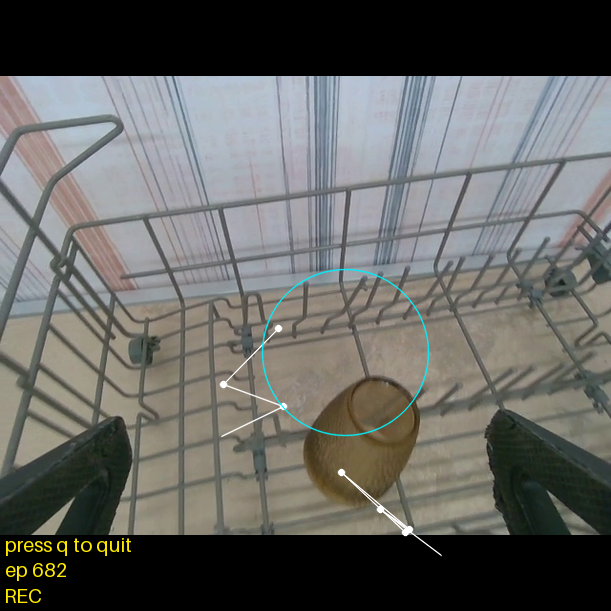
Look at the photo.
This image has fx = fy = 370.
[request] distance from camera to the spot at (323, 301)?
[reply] Around 44.9 cm
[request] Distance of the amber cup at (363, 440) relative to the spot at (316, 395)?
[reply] Around 15.4 cm
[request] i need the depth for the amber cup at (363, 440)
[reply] Around 22.7 cm
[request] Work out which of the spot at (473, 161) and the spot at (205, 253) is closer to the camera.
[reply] The spot at (473, 161)
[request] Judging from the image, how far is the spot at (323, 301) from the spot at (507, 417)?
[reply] Around 36.6 cm
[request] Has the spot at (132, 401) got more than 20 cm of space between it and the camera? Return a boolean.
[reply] True
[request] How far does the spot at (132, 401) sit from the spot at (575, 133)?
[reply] Around 53.6 cm
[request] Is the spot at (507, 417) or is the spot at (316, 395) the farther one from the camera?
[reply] The spot at (316, 395)
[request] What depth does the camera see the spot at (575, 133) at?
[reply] Around 38.3 cm
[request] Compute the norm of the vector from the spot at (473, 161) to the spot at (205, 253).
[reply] Around 32.3 cm
